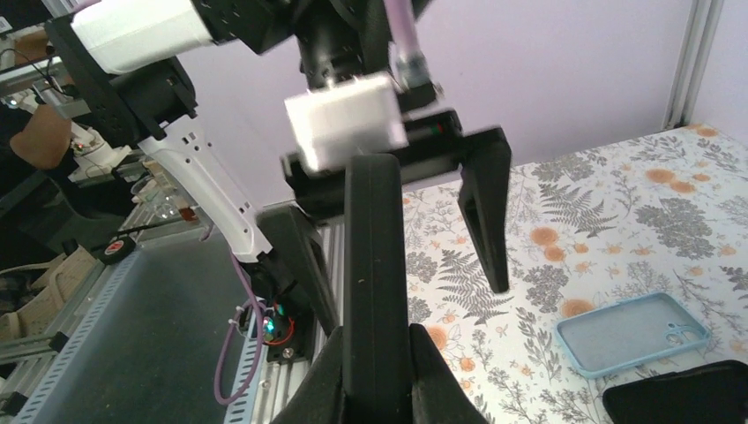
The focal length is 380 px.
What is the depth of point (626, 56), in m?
0.686
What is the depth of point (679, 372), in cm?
40.1
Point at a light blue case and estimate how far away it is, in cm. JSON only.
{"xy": [639, 330], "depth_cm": 45.1}
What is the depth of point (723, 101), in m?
0.663
